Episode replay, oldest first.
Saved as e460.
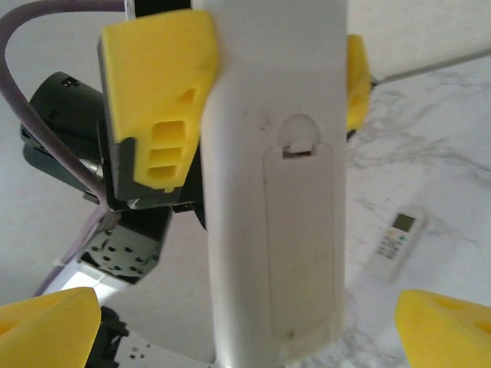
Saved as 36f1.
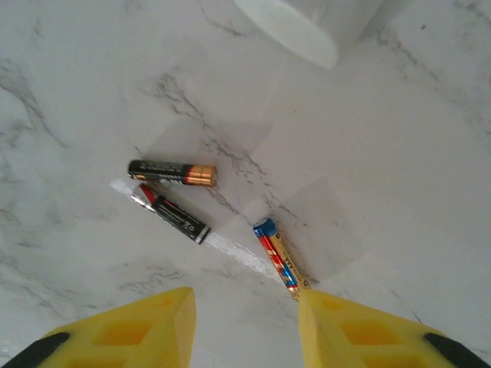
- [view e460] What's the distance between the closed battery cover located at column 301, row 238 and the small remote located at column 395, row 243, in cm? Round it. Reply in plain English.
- Straight line: 48 cm.
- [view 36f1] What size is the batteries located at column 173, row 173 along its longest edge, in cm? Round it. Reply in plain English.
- 4 cm end to end.
